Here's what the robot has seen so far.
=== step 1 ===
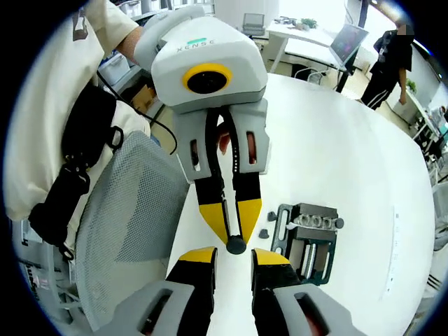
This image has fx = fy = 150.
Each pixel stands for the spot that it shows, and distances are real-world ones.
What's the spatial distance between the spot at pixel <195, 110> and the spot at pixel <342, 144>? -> around 0.399 m
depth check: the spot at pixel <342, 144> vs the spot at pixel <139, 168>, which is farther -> the spot at pixel <342, 144>
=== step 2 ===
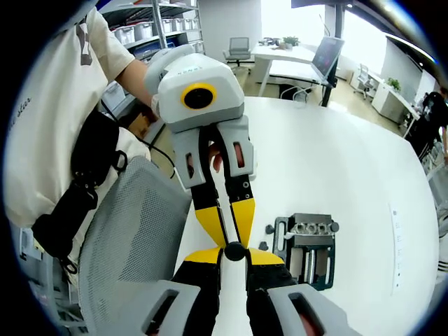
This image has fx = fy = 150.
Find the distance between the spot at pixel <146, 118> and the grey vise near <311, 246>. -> around 1.952 m
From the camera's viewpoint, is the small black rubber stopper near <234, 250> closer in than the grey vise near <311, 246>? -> yes
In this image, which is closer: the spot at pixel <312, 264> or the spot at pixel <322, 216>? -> the spot at pixel <312, 264>
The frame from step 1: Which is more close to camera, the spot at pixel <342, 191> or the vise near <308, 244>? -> the vise near <308, 244>
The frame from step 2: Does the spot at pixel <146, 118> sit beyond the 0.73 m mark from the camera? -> yes
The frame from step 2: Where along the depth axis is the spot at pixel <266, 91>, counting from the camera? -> around 1.874 m
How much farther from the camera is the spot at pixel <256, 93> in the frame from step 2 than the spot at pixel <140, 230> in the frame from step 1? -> 1.708 m
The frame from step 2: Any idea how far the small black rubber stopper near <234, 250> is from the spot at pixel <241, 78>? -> around 3.044 m
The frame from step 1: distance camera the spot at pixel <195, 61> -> around 0.053 m
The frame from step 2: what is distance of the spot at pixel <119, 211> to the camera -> around 0.210 m
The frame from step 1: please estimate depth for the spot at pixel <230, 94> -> around 0.092 m
